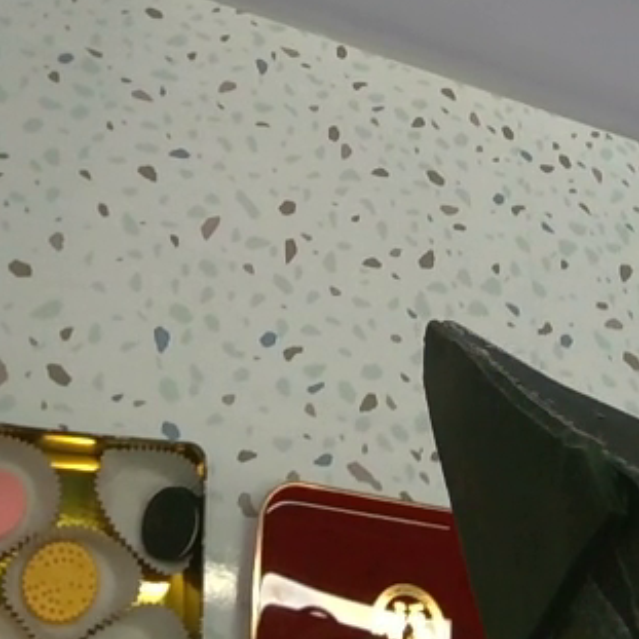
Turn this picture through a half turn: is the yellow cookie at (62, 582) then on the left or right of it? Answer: right
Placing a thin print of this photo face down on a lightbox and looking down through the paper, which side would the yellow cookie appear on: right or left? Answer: right
